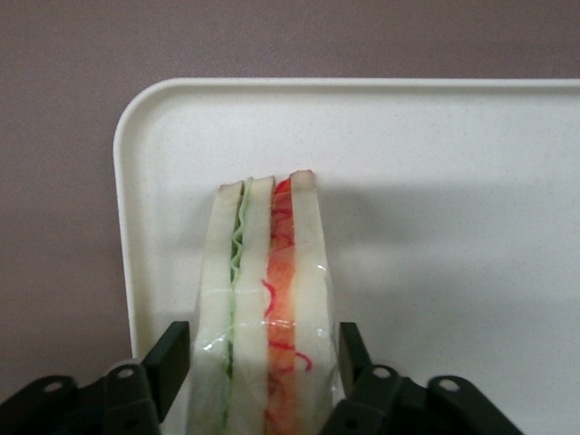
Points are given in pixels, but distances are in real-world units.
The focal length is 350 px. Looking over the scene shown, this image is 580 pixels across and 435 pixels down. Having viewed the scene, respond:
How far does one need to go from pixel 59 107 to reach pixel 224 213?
0.10 meters

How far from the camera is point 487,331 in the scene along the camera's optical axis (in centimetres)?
18.8

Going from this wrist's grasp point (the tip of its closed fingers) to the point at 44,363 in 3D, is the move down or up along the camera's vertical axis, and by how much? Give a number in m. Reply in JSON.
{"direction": "down", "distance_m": 0.027}

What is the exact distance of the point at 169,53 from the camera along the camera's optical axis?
166mm

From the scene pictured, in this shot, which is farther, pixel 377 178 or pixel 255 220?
pixel 377 178

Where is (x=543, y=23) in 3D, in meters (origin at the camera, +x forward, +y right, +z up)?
(0.162, 0.116, 0.092)

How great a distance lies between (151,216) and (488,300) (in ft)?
0.59

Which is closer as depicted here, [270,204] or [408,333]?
[270,204]

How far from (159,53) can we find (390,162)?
122 mm

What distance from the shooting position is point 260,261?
0.14 metres

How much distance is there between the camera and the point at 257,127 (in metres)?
0.17

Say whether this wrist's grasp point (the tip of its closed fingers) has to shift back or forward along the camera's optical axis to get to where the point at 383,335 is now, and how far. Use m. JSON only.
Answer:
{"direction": "forward", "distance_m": 0.025}

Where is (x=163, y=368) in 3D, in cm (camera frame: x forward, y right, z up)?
(12.3, -4.5, -5.2)

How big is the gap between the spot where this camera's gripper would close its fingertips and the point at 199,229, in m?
0.06

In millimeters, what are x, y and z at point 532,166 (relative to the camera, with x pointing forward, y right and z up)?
(172, 119, 28)

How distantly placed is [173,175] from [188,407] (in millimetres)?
104

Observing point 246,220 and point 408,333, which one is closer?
point 246,220

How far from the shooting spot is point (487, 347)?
0.623ft

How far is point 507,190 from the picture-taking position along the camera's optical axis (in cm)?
17.5

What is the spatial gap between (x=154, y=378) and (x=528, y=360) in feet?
0.63

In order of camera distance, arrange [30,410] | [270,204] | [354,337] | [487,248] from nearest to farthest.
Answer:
[30,410]
[354,337]
[270,204]
[487,248]

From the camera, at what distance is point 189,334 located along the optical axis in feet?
0.53

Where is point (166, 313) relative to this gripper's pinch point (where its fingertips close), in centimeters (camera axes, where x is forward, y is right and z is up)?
(2.3, -5.5, 0.4)

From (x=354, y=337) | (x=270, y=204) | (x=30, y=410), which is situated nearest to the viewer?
(x=30, y=410)

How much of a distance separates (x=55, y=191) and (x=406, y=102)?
18.1 centimetres

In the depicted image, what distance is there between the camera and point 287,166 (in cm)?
17.2

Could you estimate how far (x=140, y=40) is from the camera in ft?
0.54
